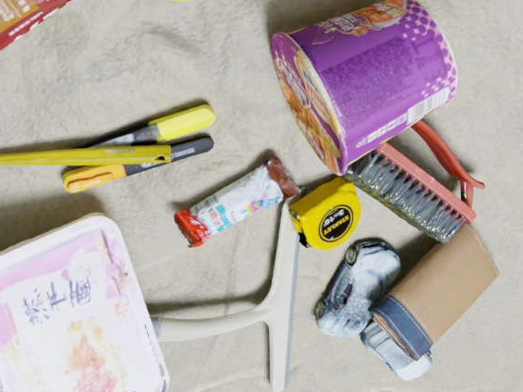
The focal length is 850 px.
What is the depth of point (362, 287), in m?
0.75
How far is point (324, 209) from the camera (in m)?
0.70
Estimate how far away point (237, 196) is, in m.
0.69
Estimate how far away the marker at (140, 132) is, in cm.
65.8
